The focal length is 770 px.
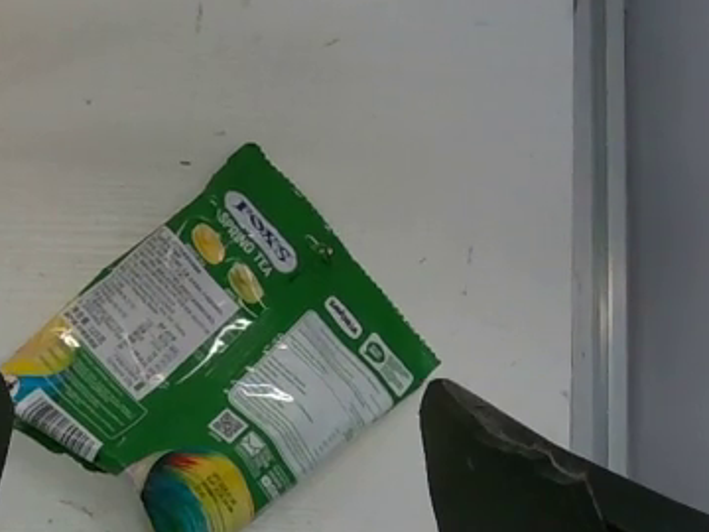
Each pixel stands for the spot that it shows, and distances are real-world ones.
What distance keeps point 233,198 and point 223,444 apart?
0.357 feet

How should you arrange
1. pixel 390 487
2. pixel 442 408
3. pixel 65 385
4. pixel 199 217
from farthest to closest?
pixel 390 487 > pixel 199 217 > pixel 65 385 > pixel 442 408

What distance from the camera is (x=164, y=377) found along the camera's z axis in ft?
1.006

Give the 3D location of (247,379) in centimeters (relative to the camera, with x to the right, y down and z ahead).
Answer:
(-4.5, 4.7, 31.6)

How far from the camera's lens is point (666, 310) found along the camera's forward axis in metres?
0.404

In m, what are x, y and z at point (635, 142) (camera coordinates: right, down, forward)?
(0.142, -0.062, 0.423)

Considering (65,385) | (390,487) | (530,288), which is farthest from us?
(530,288)

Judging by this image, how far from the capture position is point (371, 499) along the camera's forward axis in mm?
354

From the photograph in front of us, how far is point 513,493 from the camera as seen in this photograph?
10.3 cm

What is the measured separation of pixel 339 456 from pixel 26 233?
0.570 feet

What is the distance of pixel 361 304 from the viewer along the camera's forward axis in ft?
1.170

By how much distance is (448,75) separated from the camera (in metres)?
0.390

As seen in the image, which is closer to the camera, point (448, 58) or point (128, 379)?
point (128, 379)

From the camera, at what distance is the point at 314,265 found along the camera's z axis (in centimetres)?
35.1

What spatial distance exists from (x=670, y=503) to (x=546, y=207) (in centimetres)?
31.3

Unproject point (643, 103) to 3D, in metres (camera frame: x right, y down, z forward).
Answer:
(0.147, -0.083, 0.426)

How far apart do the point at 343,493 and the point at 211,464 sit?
0.266 feet

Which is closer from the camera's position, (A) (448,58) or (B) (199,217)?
(B) (199,217)

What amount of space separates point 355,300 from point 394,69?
4.52 inches

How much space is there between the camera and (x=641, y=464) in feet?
1.338

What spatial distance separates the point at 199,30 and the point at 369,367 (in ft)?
0.573

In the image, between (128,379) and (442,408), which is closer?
(442,408)

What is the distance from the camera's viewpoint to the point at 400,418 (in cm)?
36.3
